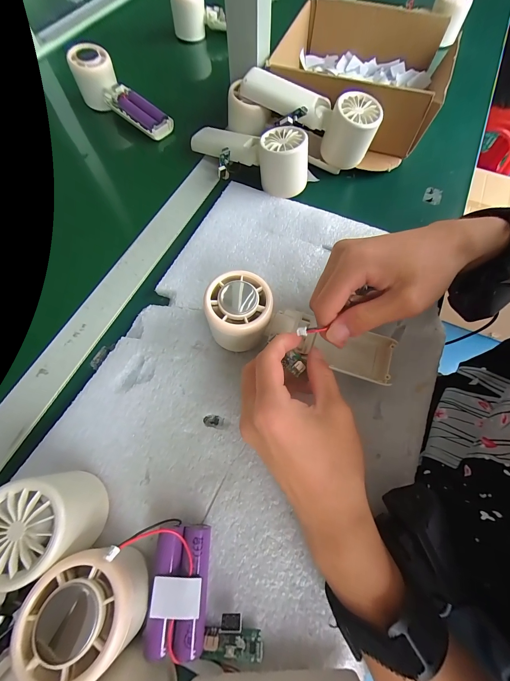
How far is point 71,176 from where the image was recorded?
674 millimetres

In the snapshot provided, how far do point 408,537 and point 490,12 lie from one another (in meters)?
1.031

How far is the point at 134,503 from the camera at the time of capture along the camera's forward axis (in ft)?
0.693

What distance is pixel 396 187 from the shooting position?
14.03 inches

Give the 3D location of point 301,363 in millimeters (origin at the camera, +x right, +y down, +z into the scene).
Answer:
(36, 18, 212)

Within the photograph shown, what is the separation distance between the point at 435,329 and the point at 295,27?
0.479m

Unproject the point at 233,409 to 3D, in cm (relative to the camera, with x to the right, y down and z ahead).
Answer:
(-1.9, 6.0, 24.1)

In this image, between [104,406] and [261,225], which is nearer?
[104,406]

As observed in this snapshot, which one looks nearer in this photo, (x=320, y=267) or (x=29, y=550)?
(x=29, y=550)

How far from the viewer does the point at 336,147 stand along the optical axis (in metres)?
0.325

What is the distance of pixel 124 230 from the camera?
0.812 m

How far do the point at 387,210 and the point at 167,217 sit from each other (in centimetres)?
27.5

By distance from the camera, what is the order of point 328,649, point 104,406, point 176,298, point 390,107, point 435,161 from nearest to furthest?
point 328,649 < point 104,406 < point 176,298 < point 390,107 < point 435,161

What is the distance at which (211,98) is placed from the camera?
0.611 meters

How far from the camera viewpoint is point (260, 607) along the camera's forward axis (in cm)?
18.7

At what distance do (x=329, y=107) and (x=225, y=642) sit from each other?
49.9 cm

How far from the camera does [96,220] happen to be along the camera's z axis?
774 millimetres

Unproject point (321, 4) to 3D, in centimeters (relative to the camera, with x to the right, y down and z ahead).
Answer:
(9.5, -48.2, 39.5)

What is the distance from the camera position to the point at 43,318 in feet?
2.813

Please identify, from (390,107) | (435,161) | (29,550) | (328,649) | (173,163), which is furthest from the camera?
(173,163)

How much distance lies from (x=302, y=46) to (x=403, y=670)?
68.3 centimetres

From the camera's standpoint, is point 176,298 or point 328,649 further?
point 176,298

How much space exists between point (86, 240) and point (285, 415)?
35.12 inches
